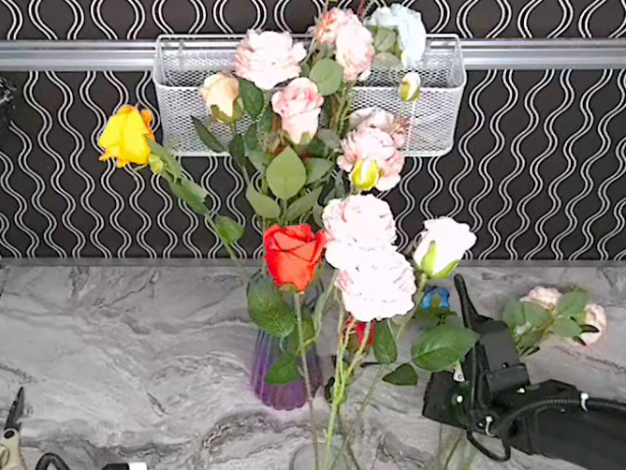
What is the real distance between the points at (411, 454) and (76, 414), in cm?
49.4
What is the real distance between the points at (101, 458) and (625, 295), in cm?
89.3
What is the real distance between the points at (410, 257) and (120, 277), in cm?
67.4
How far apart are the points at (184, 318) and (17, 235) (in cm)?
34.2
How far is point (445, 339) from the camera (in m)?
0.669
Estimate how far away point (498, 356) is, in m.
0.769
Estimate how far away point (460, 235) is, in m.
0.656
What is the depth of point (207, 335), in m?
1.124
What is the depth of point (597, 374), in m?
1.086
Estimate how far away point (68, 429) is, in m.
1.017
